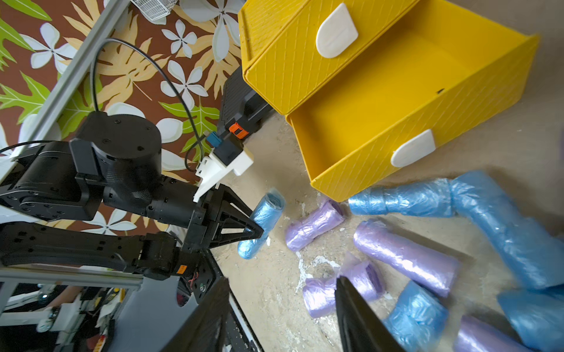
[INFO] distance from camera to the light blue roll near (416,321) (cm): 19.4
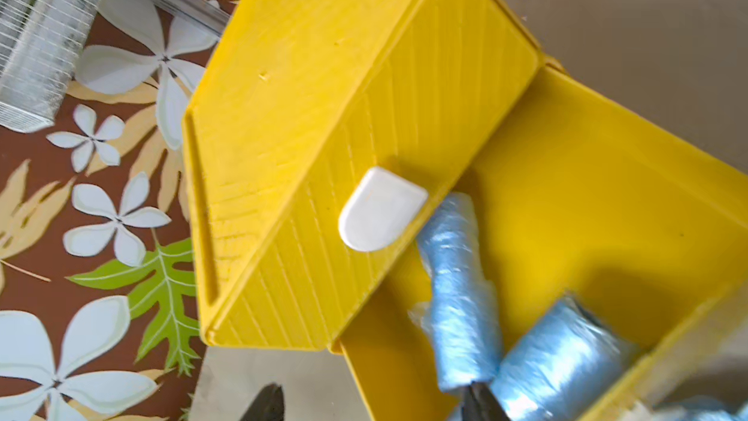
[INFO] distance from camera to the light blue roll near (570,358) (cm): 17.4
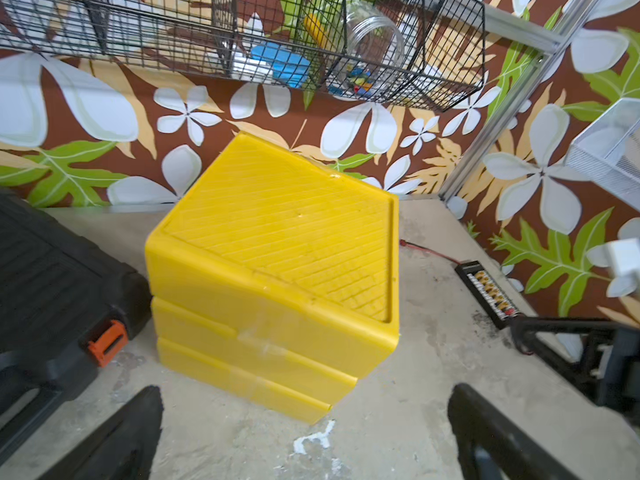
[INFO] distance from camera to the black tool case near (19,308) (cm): 29.5
